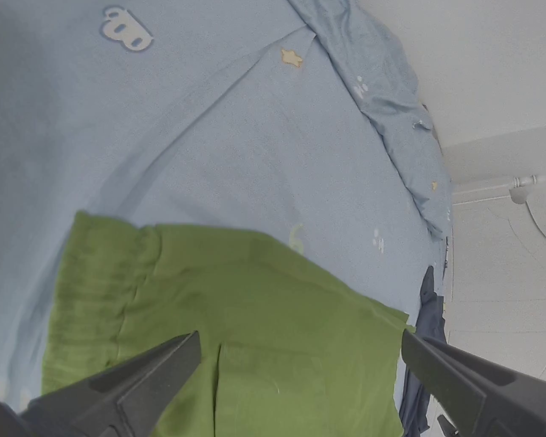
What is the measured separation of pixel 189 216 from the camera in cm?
14.9

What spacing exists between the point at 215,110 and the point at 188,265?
12.3 cm

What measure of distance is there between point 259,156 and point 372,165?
258 millimetres

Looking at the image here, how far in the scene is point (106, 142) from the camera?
11.6 cm

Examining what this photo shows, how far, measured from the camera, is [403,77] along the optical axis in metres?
0.45

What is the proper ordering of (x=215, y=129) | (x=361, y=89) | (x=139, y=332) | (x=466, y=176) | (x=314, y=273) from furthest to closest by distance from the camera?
(x=466, y=176), (x=361, y=89), (x=314, y=273), (x=215, y=129), (x=139, y=332)

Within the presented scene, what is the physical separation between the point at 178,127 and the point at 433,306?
2.242 ft

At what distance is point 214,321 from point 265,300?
0.149 ft

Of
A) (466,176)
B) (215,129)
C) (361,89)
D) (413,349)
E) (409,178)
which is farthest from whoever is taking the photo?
(466,176)

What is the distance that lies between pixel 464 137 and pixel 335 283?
5.628 feet

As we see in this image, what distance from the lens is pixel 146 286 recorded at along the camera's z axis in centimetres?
12.1

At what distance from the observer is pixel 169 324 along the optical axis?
12.4cm

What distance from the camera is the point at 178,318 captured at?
0.13 metres

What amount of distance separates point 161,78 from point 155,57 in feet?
0.07

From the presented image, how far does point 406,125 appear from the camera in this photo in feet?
1.38

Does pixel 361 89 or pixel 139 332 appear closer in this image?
pixel 139 332

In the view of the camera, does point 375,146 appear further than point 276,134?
Yes

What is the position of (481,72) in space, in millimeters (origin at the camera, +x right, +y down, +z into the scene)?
(1175, -886, 791)

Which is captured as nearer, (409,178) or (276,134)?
(276,134)

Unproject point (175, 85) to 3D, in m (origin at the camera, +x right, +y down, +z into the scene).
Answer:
(-0.076, -0.102, 0.149)

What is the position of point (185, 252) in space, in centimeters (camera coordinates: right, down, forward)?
(-5.7, 2.1, 13.9)

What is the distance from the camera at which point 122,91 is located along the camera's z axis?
0.12 meters

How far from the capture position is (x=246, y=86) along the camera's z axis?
7.70 inches
